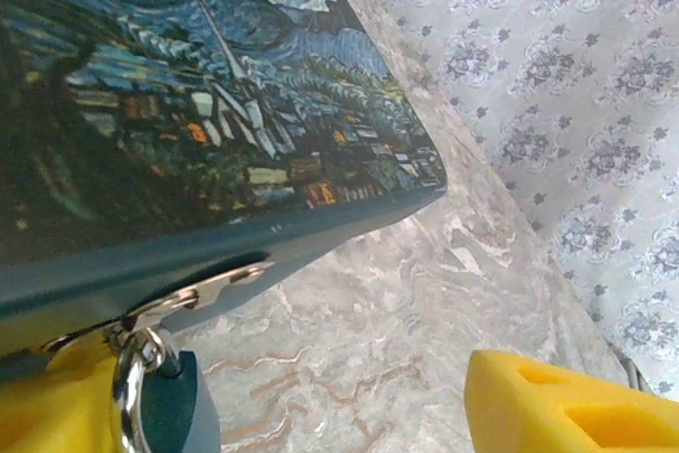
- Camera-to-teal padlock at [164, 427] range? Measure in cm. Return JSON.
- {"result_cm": 8}
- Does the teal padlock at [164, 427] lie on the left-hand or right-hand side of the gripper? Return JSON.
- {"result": "left"}
